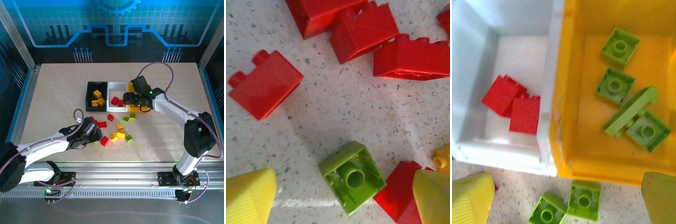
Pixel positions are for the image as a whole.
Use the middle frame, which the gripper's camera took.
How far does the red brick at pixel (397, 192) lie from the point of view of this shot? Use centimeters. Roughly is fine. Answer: About 13cm.
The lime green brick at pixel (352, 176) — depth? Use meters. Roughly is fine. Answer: About 0.12m.
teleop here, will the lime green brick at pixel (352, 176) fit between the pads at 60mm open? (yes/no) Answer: Yes.
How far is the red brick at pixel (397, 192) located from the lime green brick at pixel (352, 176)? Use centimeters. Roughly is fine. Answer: About 4cm.
